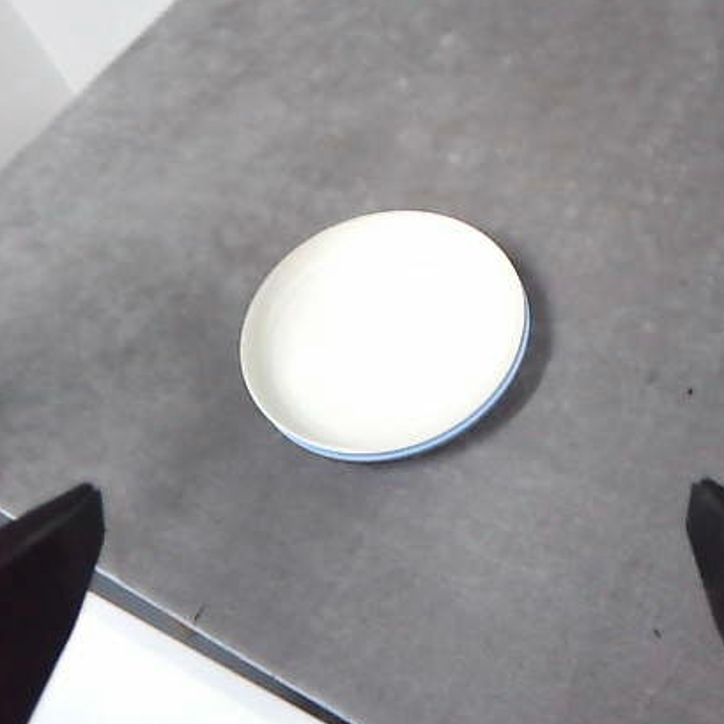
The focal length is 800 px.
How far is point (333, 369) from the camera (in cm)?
56.7
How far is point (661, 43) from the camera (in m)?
0.703
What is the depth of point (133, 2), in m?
1.324
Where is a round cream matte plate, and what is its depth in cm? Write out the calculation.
Pixel: (386, 331)
Opposite edges: (258, 404), (511, 266)
Span in the image = √((511 - 258)² + (404 - 266)²) = 288 px
True span ≈ 20.0 cm
Distance = focal length · true span / span in the image = 800 · 20.0 / 288 = 55.6 cm
